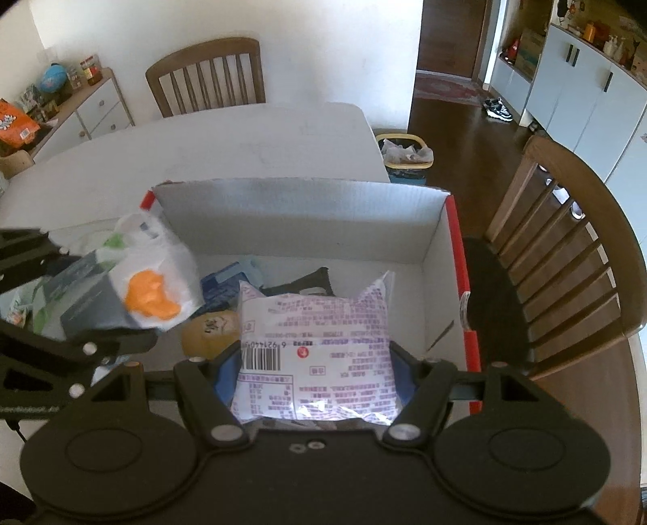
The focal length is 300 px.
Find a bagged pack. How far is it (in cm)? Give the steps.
Pixel: (315, 356)
Edge pixels: (241, 351), (389, 351)
Size in the image = 389 − 241 = 148 px
Actual size ≈ 5.7 cm
Depth = focal length × actual size ÷ size in the image = 300 × 5.7 ÷ 148 = 11.6 cm
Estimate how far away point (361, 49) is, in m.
0.908
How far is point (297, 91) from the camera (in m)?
1.077
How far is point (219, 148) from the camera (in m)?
0.455
